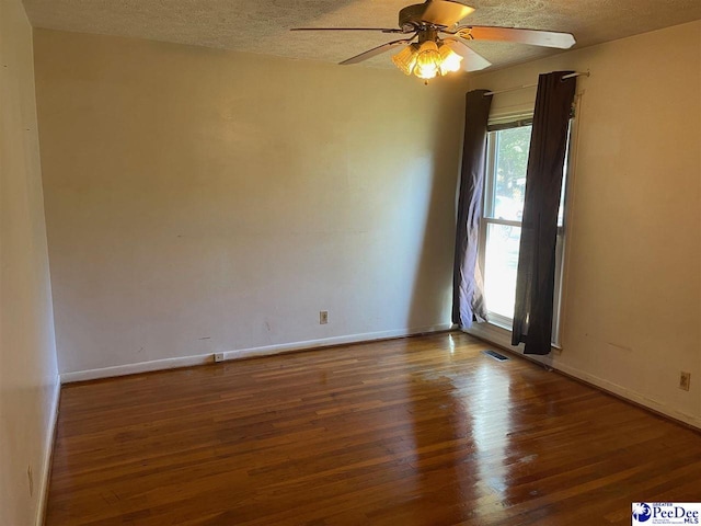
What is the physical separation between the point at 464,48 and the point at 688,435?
2.47 metres

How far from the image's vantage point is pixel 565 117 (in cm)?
355

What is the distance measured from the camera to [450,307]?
4863 millimetres

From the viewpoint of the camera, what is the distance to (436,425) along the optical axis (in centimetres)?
299

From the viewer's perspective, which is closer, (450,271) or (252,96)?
(252,96)

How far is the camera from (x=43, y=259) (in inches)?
122

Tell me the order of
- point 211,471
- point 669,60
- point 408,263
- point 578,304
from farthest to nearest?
1. point 408,263
2. point 578,304
3. point 669,60
4. point 211,471

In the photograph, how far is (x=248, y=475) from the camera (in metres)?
2.48

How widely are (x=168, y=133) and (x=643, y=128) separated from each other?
3.12 meters

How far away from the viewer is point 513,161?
4.25m

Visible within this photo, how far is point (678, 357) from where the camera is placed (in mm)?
3057

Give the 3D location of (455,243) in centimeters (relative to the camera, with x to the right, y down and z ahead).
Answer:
(97, -18, 473)

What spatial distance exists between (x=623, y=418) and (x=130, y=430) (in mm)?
2924

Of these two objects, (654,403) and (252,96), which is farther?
(252,96)

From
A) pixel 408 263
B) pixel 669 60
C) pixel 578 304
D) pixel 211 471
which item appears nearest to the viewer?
pixel 211 471

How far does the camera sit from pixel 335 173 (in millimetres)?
4180

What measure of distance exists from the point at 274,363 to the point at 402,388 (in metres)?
1.07

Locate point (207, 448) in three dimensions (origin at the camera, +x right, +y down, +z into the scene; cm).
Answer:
(-76, 99, 272)

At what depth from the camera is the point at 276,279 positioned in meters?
4.11

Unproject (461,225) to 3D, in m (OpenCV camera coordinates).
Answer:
(0.98, -0.33, 4.53)

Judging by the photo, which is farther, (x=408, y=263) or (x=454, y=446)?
(x=408, y=263)

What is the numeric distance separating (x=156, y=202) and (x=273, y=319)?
1.28m

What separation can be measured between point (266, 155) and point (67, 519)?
2657 mm
